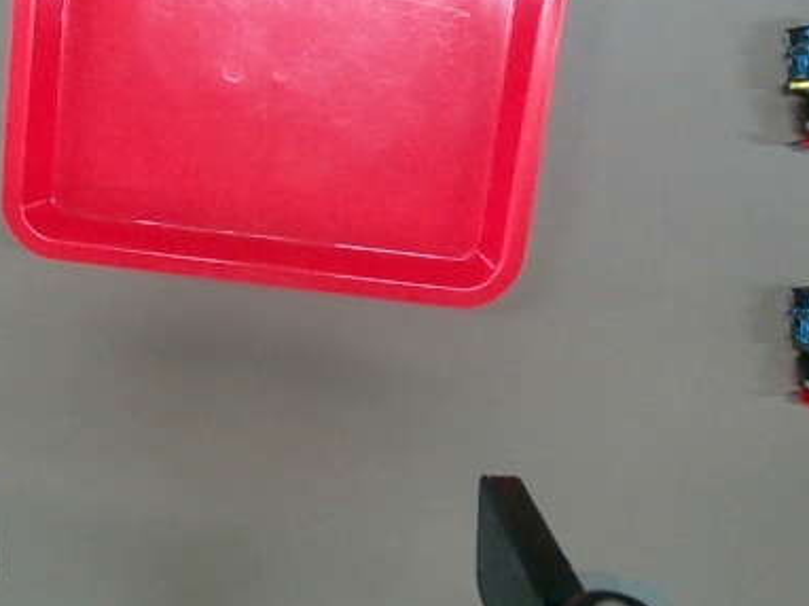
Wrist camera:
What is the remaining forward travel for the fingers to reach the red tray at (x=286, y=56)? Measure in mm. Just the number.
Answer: 376
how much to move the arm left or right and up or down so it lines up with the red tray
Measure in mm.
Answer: right 7, then up 111
